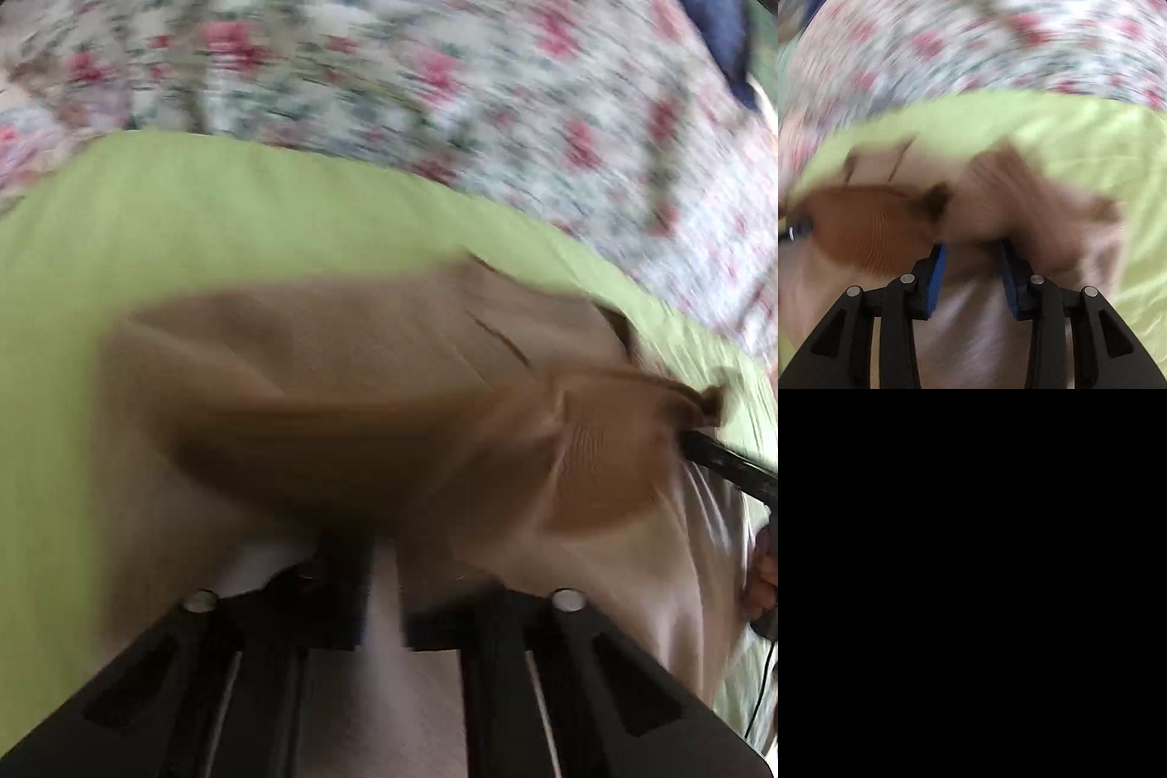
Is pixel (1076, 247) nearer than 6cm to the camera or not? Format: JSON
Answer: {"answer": false}
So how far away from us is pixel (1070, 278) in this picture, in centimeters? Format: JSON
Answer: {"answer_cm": 8.9}
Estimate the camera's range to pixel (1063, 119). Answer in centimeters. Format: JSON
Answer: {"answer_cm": 17.3}
